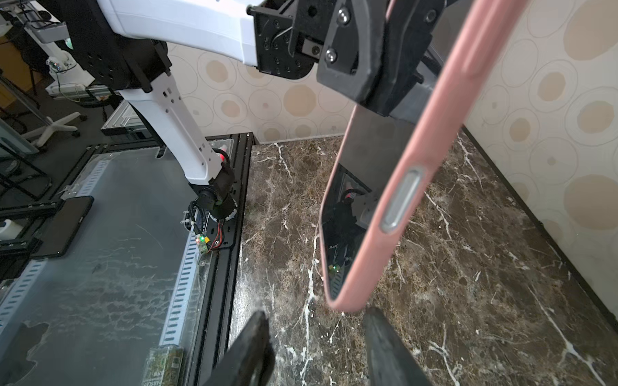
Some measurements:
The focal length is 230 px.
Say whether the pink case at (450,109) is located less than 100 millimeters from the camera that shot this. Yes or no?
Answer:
yes
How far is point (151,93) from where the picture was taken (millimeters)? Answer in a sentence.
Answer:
The distance between the camera and point (151,93) comes out to 334 millimeters.
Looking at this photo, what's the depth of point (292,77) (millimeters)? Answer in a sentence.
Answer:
From the viewpoint of this photo, point (292,77) is 230 millimeters away.
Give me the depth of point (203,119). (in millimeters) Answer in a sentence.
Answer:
The camera is separated from point (203,119) by 767 millimeters.
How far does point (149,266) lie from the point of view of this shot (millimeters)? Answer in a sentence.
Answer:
Relative to the camera, point (149,266) sits at a depth of 540 millimeters.
